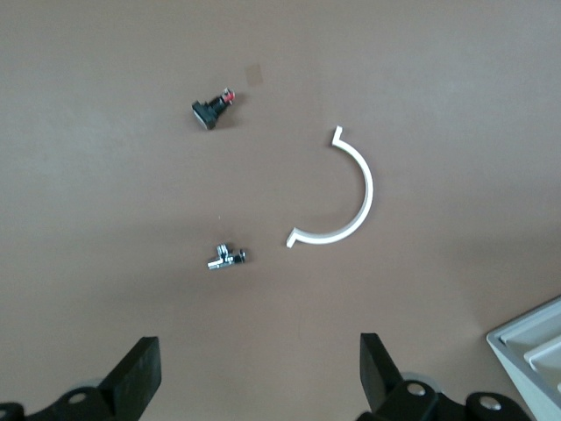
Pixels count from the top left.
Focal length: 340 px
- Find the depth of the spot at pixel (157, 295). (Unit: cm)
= 57.3
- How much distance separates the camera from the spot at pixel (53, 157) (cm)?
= 54.2
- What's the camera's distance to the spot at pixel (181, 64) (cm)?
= 50.5
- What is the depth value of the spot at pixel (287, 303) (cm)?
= 56.3
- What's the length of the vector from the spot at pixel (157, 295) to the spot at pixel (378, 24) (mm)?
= 544
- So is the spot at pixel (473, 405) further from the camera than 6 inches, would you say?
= No
